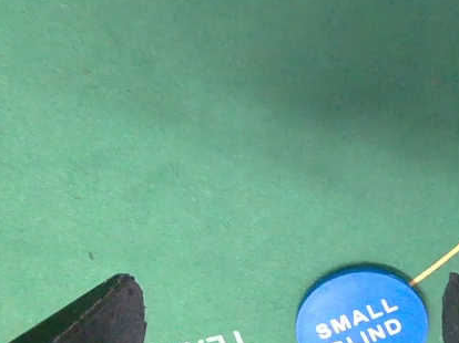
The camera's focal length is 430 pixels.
Verify: TCP axis passes within 0.032 meters of the blue disc. Return a boolean. false
Along the approach axis only, how far from the fingertips to the blue disc? roughly 0.04 meters
